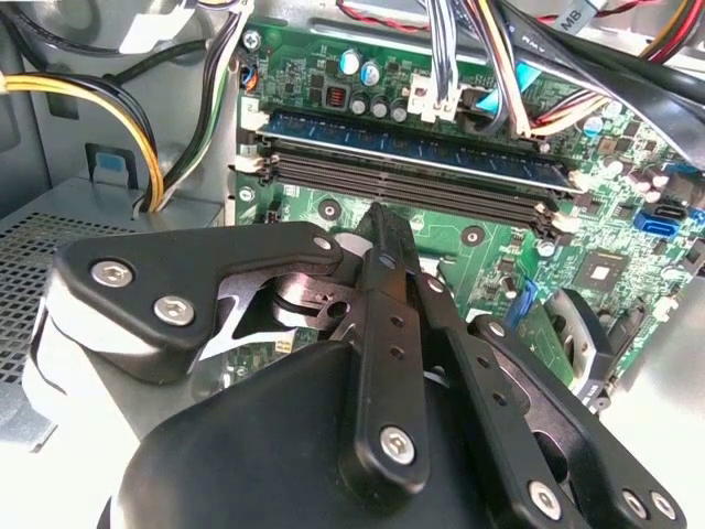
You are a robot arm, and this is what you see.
The estimated depth of point (x=335, y=95) from the camera is 18.8 cm.
The estimated depth of point (x=606, y=233) from the camera is 21.9 cm.
The estimated depth of point (x=145, y=69) from the camera is 20.5 cm.
The estimated depth of point (x=668, y=18) from the camera is 17.2 cm.
The estimated depth of point (x=279, y=132) from the camera is 17.5 cm.
